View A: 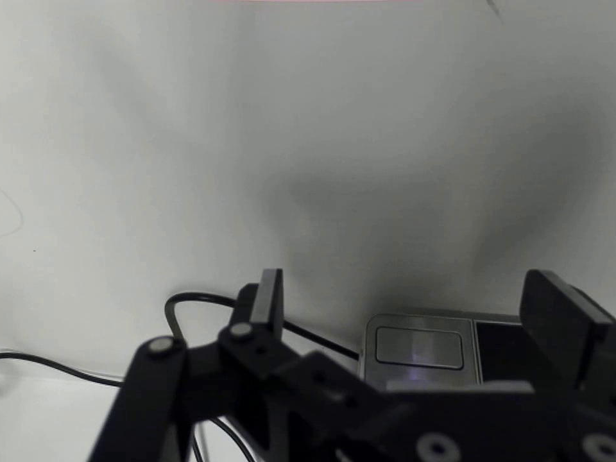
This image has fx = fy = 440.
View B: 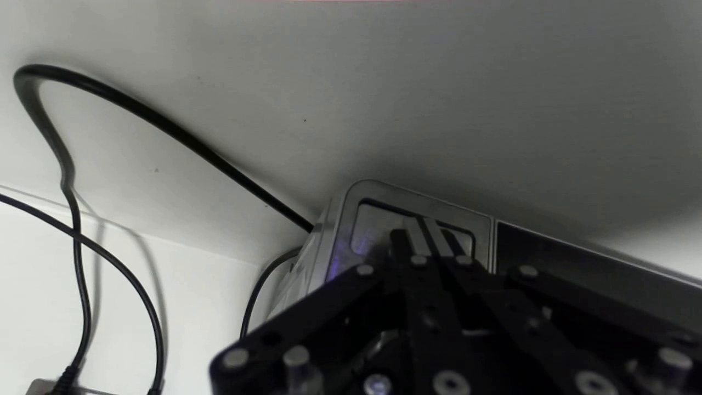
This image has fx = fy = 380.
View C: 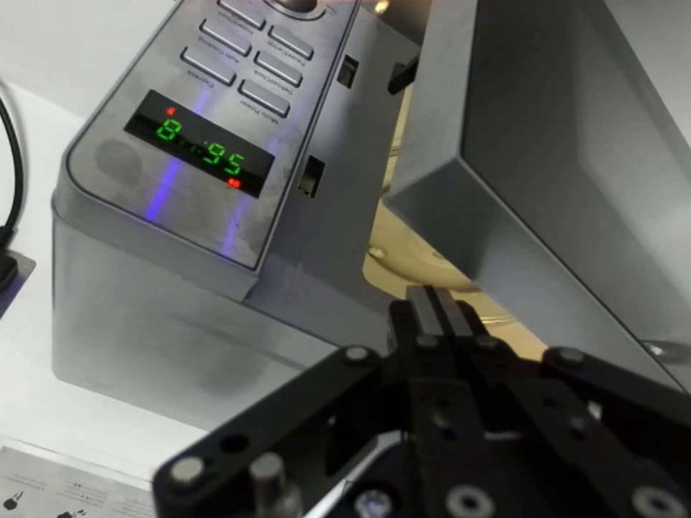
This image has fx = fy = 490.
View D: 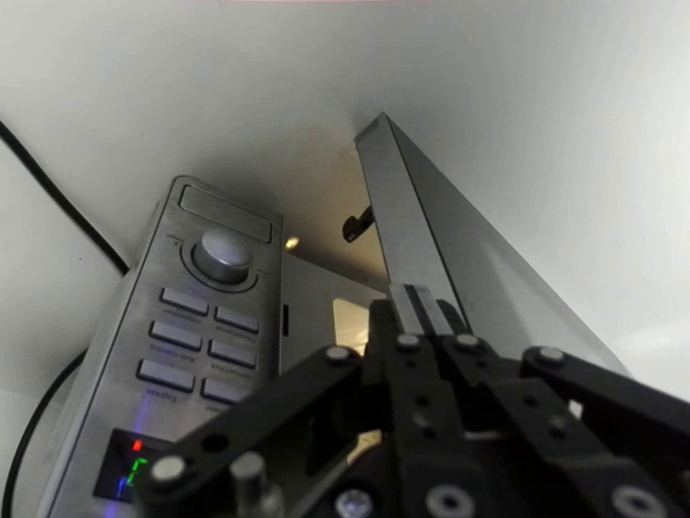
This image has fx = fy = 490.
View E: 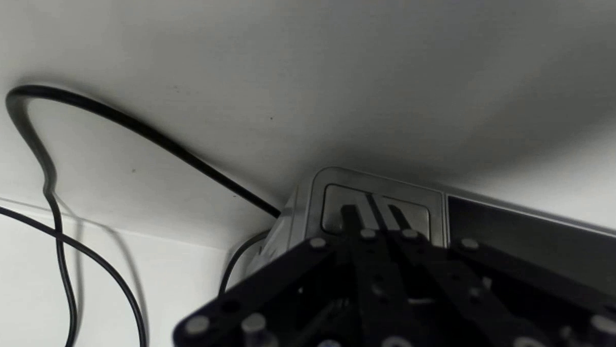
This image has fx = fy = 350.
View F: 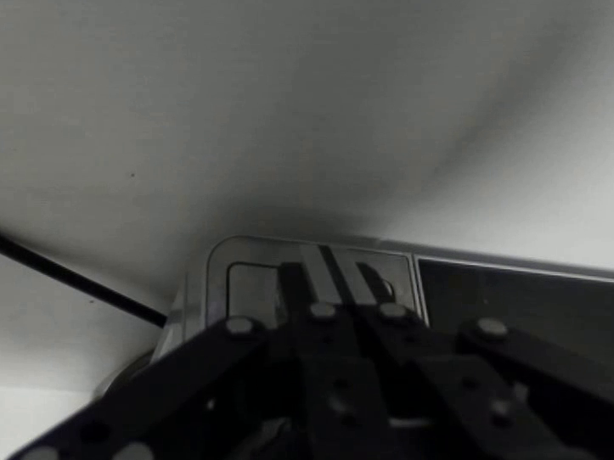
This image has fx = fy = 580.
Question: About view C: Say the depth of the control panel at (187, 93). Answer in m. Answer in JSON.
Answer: {"value_m": 0.200}

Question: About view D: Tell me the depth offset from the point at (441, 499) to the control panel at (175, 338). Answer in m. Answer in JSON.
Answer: {"value_m": 0.138}

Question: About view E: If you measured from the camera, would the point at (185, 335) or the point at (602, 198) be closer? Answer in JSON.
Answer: {"value": "point at (185, 335)"}

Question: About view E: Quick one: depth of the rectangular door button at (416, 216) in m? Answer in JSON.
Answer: {"value_m": 0.189}

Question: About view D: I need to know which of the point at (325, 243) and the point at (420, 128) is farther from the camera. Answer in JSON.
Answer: {"value": "point at (325, 243)"}

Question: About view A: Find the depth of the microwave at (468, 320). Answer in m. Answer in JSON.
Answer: {"value_m": 0.320}

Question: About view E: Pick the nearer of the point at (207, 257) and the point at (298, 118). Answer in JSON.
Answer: {"value": "point at (298, 118)"}

